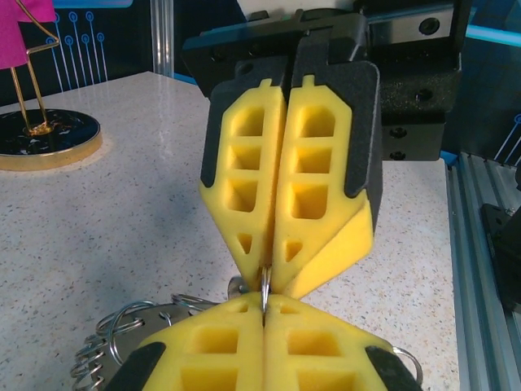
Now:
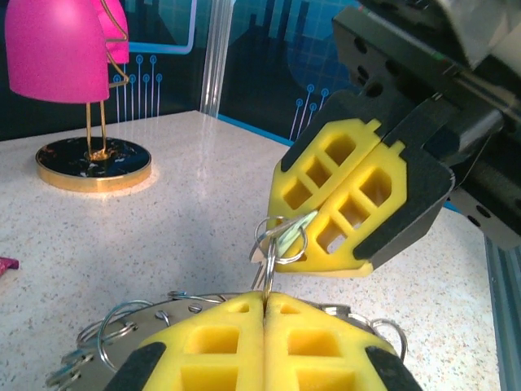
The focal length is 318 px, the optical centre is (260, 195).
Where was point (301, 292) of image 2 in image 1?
hidden
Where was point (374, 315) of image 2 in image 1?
hidden
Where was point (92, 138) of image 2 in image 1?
[28, 111]
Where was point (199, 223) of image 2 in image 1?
[157, 190]
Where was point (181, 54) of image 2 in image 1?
[122, 8]
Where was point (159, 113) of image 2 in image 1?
[107, 78]
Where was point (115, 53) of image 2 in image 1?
[35, 10]
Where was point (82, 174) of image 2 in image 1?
[23, 152]
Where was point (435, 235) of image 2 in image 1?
[398, 177]
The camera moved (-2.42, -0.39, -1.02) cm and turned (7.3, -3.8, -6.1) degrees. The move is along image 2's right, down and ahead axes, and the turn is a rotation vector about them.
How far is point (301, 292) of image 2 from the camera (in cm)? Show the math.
Same point in image 1: hidden, so can't triangulate
Estimated depth ≈ 33.5 cm
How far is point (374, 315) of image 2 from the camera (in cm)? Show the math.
Same point in image 1: hidden, so can't triangulate
Estimated depth ≈ 32.5 cm
